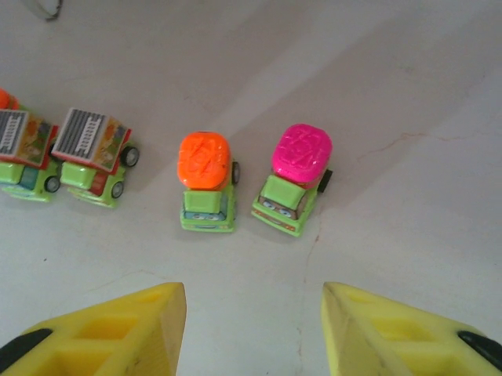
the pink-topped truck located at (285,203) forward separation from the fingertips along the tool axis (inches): 2.3
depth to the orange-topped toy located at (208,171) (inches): 5.9
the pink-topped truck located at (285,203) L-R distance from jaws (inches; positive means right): +0.6
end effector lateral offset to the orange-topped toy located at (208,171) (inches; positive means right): -0.9
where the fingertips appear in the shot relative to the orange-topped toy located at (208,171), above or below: below
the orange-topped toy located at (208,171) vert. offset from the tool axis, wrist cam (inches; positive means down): -0.5
